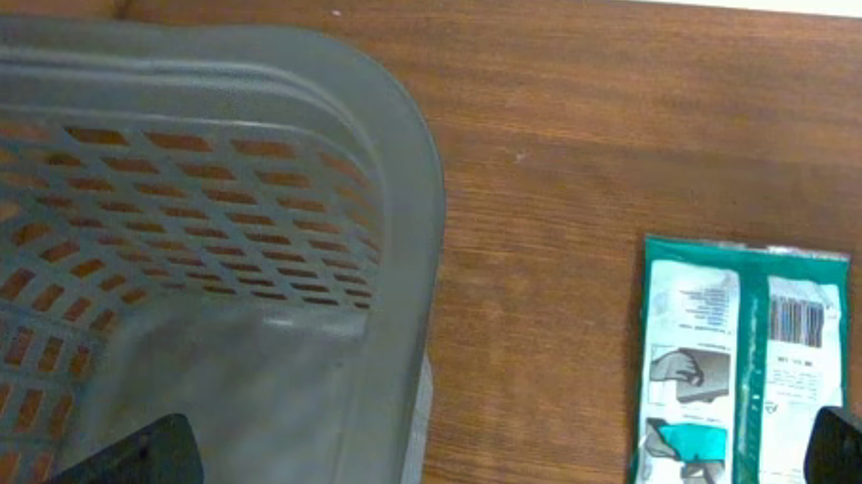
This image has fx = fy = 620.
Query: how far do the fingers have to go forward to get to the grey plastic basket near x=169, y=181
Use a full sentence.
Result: The axial distance from the jaws to the grey plastic basket is 17.8 cm.
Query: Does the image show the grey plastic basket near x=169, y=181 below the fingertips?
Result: No.
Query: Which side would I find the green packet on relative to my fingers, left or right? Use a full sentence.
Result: Relative to the gripper, the green packet is on the right.
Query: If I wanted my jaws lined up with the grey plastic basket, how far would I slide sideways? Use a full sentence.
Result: The lateral move that lines the hand up with the grey plastic basket is 14.7 cm to the left.
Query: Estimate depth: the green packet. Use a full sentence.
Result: From the lens, the green packet is about 42.1 cm away.
